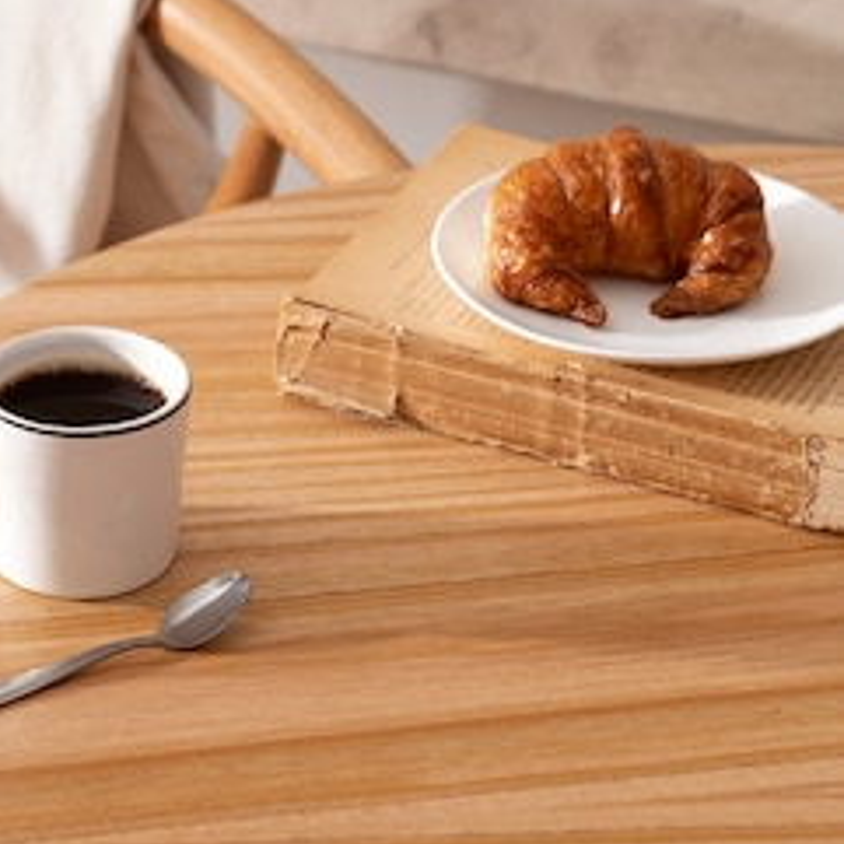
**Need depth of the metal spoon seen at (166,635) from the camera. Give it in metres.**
1.26 meters

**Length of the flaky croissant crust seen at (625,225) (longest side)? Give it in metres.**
0.11 meters

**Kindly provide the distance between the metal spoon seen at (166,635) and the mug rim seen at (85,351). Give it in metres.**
0.12 meters

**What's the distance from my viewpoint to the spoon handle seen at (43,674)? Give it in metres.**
1.24 meters

